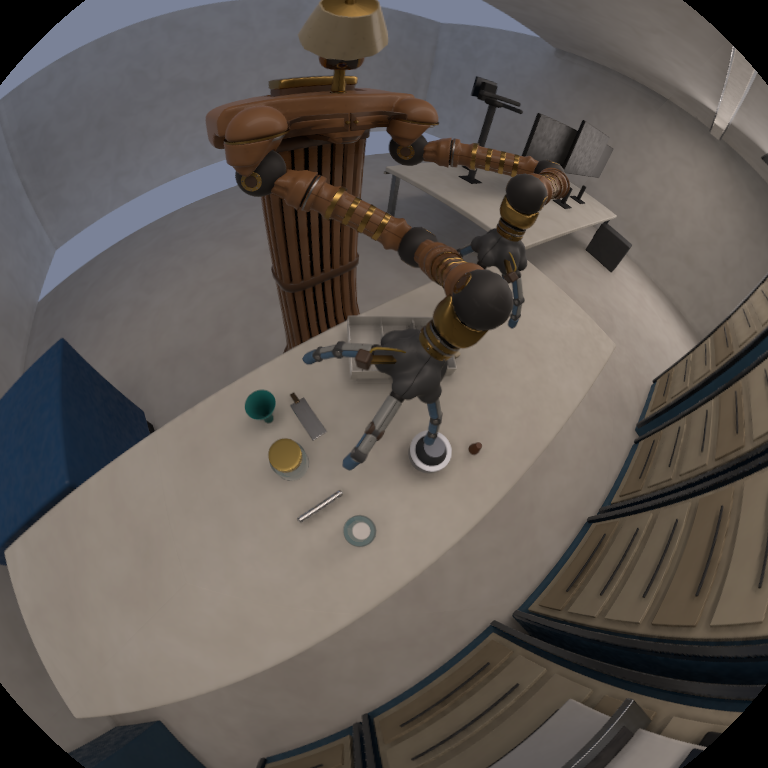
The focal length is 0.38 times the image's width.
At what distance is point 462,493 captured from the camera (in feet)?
2.292

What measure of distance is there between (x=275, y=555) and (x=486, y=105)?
7.884 metres

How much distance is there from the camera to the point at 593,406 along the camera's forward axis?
2.043 meters

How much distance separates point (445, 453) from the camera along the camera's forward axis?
2.244 ft

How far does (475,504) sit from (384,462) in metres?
0.262

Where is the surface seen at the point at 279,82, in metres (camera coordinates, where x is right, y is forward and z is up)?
(-0.273, 0.438, 0.789)

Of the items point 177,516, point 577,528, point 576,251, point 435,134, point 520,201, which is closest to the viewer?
point 520,201

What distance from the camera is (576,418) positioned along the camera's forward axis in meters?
1.965

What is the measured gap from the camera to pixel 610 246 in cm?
307.0

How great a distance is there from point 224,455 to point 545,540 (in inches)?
73.25

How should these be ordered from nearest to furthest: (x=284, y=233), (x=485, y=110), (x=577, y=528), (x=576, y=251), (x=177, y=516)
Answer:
(x=177, y=516) < (x=284, y=233) < (x=577, y=528) < (x=576, y=251) < (x=485, y=110)

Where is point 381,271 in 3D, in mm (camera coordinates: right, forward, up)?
(-22, 2468, 996)

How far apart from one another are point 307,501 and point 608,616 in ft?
4.180

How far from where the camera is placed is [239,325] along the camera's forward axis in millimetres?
2025

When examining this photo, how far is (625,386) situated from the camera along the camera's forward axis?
2.214 metres

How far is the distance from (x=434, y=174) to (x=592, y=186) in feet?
14.048

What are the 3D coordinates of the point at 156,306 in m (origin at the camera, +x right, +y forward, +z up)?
(-2.071, 2.044, 0.705)

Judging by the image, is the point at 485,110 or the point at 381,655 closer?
the point at 381,655

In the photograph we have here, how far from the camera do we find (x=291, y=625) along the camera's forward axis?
492 mm

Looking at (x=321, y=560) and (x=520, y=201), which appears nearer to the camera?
(x=520, y=201)

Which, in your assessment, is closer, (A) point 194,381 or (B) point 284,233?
(B) point 284,233

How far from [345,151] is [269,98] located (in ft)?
1.063

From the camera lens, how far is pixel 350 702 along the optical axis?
92.1 centimetres
